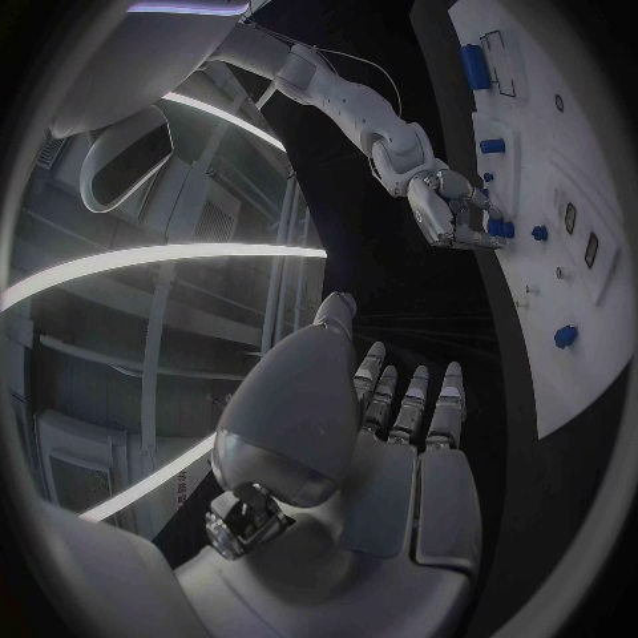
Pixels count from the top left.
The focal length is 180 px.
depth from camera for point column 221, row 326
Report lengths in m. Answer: approx. 1.93 meters
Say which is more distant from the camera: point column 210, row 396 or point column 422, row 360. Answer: point column 210, row 396
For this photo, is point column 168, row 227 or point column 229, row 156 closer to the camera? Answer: point column 168, row 227
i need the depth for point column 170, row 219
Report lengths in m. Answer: approx. 1.62 meters
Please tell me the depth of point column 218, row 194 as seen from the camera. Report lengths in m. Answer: approx. 2.07 meters
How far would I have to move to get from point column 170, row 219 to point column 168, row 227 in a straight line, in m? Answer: approx. 0.09 meters
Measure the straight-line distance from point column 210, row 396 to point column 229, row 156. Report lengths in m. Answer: approx. 2.80 meters
